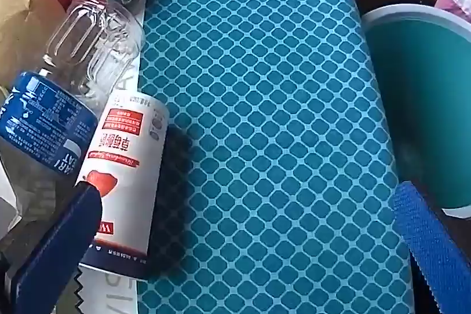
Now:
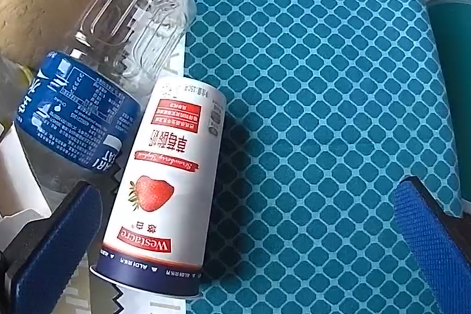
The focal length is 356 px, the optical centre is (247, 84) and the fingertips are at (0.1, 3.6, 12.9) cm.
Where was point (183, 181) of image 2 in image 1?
[125, 175]
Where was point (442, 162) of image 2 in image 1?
[377, 162]
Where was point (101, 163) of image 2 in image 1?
[61, 164]
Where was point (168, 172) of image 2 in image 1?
[113, 167]
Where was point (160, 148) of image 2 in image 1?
[108, 147]
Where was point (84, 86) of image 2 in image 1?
[47, 97]
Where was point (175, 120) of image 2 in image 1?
[121, 124]
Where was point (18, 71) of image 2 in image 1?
out of view
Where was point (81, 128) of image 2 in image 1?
[44, 132]
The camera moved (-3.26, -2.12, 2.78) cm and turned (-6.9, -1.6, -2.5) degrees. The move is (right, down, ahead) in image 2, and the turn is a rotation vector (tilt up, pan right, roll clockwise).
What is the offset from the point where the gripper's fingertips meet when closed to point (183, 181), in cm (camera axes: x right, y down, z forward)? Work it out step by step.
In image 1: (125, 175)
Lens distortion: large, but it has little effect on this depth
With the camera's turn undone = (125, 175) rotated by (6.9, 1.6, 2.5) degrees = (136, 125)
Shift in y = 125 - 181 = -56 px
Pixels from centre = 125 - 84 = 41 px
Depth = (focal length * move down - pixels from centre * move ahead) / shift = (356 * (-2.12) - 41 * 2.78) / (-56) = (-754.72 - 113.98) / (-56) = -868.7 / (-56) = 15.5 cm
Right of the camera: about -2.9 cm
Down from the camera: about 4.4 cm
From the fingertips = (right, down, depth) - fingertips = (-2.9, 4.4, 15.5) - (0.1, 3.6, 12.9) = (-3.0, 0.8, 2.6) cm
Would closing now pinch that exact spot? no
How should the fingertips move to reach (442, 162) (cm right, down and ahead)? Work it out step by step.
In image 1: (377, 162)
Lens distortion: too large to triangulate
Depth: about 20.0 cm
Right of the camera: about 12.6 cm
Down from the camera: about 5.0 cm
From the fingertips = (right, down, depth) - fingertips = (12.6, 5.0, 20.0) - (0.1, 3.6, 12.9) = (12.5, 1.4, 7.1) cm
Would closing now pinch that exact spot? no
